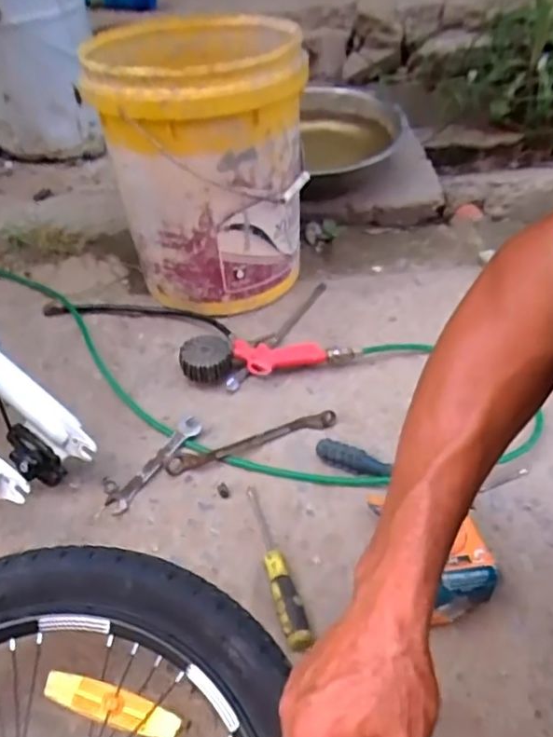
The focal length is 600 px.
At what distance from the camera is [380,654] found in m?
0.335

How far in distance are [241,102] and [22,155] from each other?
874 mm

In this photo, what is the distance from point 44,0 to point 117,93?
0.662 m

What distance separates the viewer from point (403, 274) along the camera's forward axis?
1.040 metres

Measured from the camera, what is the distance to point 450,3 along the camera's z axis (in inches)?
59.92

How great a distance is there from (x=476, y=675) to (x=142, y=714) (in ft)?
1.019

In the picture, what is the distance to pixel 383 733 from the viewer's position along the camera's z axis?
0.317m

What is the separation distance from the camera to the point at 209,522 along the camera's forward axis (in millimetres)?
705

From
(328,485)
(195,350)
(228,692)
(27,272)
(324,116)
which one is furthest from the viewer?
(324,116)

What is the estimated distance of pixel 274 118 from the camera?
2.603 feet

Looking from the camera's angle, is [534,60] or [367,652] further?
[534,60]

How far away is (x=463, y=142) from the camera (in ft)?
5.371

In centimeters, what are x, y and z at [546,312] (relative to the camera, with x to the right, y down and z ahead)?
(16.0, -3.3, 35.5)

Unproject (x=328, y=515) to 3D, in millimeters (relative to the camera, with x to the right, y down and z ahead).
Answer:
(61, 172, 700)

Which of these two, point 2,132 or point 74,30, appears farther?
point 2,132

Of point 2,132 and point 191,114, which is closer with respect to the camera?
point 191,114

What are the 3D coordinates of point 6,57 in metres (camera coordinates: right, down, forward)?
(-0.564, -0.649, 1.248)

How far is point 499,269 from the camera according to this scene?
37.9 centimetres

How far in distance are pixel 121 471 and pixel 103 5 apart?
1.475 m

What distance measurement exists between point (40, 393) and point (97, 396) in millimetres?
137

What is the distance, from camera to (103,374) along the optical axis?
900 millimetres

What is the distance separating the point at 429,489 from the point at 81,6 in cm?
134.0

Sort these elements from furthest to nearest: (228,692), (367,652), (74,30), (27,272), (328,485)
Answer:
(74,30), (27,272), (328,485), (228,692), (367,652)
